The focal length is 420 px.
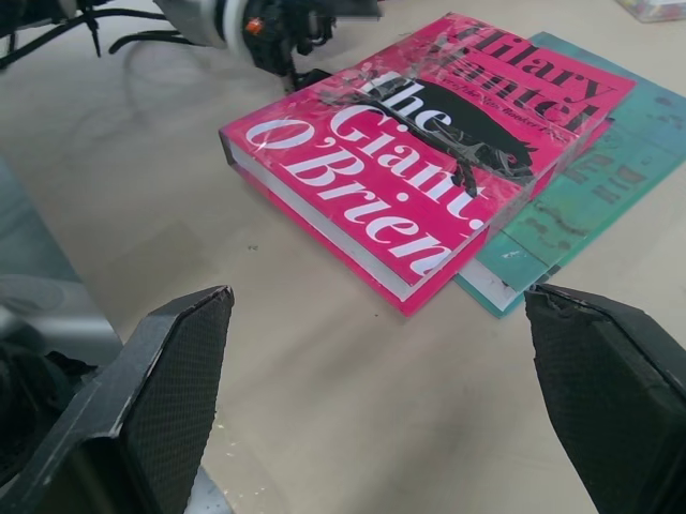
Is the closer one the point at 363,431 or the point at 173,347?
the point at 173,347

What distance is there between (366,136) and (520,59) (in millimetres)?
143

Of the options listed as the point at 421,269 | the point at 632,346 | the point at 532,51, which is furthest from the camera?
the point at 532,51

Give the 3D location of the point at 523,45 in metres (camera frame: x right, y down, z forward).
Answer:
(0.140, -0.159, 0.316)

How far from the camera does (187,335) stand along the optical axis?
76 mm

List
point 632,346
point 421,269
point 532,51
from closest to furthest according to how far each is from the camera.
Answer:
1. point 632,346
2. point 421,269
3. point 532,51

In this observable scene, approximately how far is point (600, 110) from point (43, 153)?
41.0 cm

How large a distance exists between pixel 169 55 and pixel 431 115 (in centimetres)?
27.7

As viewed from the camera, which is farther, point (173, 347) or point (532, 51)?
point (532, 51)

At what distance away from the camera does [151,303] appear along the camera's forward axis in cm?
26.3

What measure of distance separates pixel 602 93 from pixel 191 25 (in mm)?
310

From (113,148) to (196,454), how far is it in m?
0.328

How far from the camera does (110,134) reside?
0.346 m

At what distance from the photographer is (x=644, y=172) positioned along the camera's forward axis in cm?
28.0

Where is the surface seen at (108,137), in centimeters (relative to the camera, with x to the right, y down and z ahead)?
(-18.7, -9.7, 34.4)

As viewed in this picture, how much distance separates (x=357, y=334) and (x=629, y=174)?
211 mm

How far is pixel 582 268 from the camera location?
0.896 feet

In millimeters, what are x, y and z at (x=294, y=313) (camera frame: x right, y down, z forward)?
(-27, 35, 259)

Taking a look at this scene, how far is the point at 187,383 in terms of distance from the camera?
7.4 cm

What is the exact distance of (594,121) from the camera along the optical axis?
0.867 feet

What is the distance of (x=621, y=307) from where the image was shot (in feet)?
0.249

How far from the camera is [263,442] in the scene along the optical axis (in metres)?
0.218

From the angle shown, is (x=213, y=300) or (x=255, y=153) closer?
(x=213, y=300)
